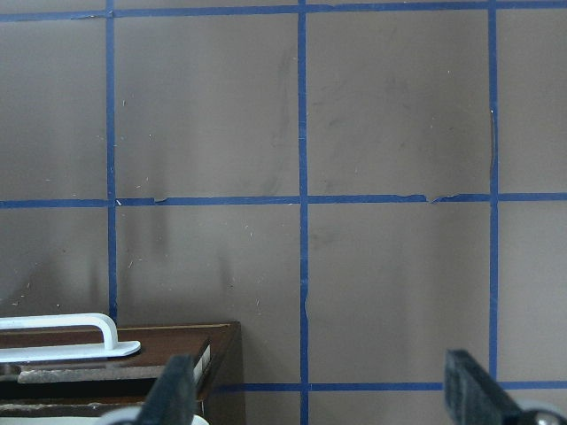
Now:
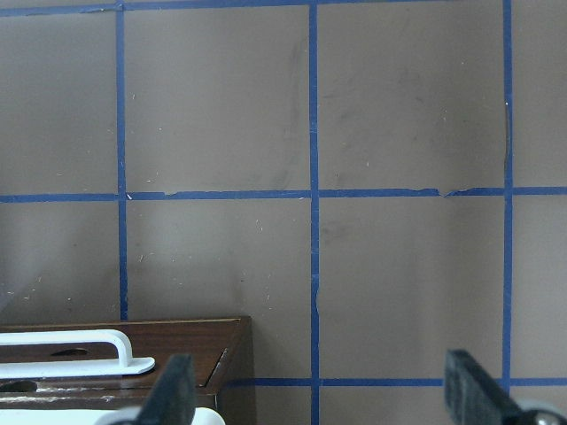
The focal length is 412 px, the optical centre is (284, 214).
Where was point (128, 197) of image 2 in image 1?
[118, 202]
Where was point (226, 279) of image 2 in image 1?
[215, 284]
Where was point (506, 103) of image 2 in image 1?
[491, 110]
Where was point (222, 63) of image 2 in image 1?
[212, 70]
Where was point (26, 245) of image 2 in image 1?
[14, 251]
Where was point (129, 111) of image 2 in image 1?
[119, 117]
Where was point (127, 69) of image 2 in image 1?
[117, 75]
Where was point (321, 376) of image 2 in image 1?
[310, 381]
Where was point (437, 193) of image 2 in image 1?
[424, 199]
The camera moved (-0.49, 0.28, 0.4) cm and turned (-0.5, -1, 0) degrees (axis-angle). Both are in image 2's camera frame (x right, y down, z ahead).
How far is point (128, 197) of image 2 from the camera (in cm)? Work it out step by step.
In image 1: (118, 202)
Lens distortion: small
With the camera's turn undone = (118, 202) rotated by (0.5, 1, 0) degrees = (126, 198)
Disparity in x = 126 - 128 = -2 px, too small to triangulate
Depth ≈ 52.2 cm
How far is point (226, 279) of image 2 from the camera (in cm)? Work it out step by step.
In image 1: (215, 284)
Lens distortion: small
With the camera's turn undone = (215, 284) rotated by (0.5, 1, 0) degrees = (222, 280)
Disparity in x = 222 - 226 = -4 px, too small to triangulate
Depth ≈ 52.1 cm
